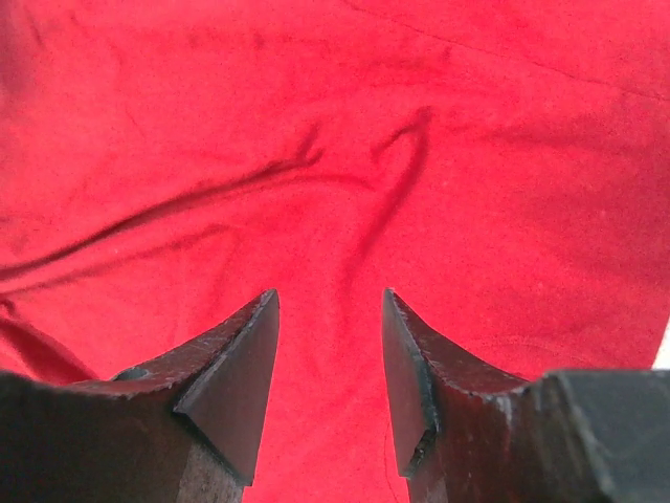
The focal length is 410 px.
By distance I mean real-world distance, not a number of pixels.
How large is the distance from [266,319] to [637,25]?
0.725ft

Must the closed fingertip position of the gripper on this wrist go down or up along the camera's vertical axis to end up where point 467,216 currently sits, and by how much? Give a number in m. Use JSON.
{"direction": "up", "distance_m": 0.038}

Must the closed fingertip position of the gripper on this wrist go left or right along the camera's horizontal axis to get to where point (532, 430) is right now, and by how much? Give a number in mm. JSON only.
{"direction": "right", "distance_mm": 22}

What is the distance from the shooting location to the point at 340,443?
11.98 inches

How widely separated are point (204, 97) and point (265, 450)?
0.866ft

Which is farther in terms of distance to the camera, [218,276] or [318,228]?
[218,276]

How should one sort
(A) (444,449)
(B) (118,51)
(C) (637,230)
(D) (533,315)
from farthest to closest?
1. (B) (118,51)
2. (D) (533,315)
3. (C) (637,230)
4. (A) (444,449)

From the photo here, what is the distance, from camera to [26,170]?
12.28 inches

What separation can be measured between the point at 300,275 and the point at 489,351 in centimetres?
13.0

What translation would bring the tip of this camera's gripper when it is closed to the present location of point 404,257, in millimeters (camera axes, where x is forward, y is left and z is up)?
(108, -43, 14)

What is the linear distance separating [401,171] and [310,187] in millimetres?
58

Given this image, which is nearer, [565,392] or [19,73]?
[565,392]

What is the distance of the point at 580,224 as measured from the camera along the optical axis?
0.225 m

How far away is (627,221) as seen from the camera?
0.218 meters

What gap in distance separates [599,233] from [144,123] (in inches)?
11.48

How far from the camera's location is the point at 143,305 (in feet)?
1.049

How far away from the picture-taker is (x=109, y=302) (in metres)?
0.331

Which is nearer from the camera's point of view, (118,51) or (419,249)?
(419,249)

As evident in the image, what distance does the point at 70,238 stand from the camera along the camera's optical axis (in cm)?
30.3

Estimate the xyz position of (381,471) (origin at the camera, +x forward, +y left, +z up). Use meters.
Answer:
(0.301, -0.028, -0.163)

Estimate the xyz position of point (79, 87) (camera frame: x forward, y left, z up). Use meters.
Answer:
(0.291, 0.189, 0.116)

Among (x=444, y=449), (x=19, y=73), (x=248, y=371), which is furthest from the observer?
(x=19, y=73)

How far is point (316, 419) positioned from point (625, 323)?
21.1cm

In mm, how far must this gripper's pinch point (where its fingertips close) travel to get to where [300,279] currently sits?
133

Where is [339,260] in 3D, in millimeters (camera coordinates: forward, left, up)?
(268, 2, -7)

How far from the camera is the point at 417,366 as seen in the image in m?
0.081

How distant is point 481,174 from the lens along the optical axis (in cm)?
23.3
